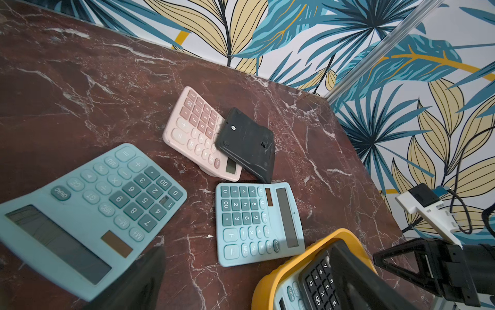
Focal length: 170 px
In the frame, are the jaws right or left of the outer blue calculator at <258, 221>?
a: right
b: left
Answer: b
The pink calculator at <195, 123> is the goal: which vertical direction on screen gets the outer blue calculator at <258, 221> there?
a: down
b: up
Answer: b
How should the gripper move sideways to get away from the pink calculator at <195, 123>: to the left or to the right?
a: right
b: left
Answer: a
